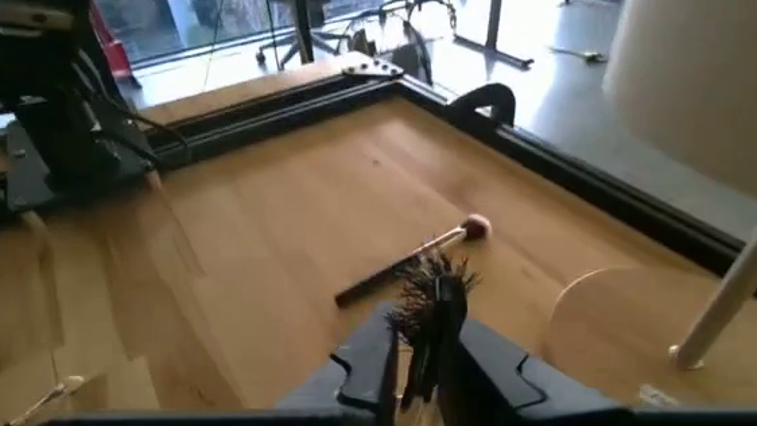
whats the distance to the makeup brush at (473, 229) from the gripper fingers
No need to be exact. Answer in a sentence.

It measures 0.25 m.

